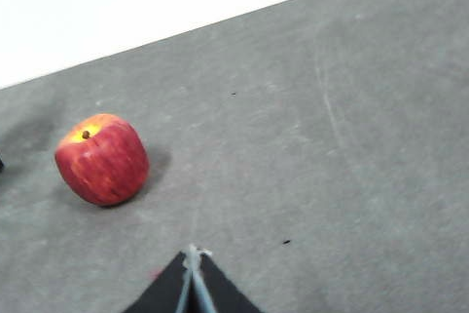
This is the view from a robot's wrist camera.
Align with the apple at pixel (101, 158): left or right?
I'm going with left.
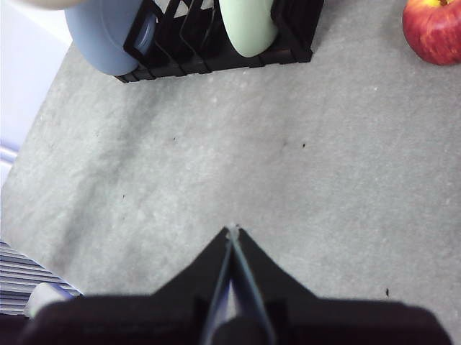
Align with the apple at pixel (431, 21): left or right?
I'm going with right.
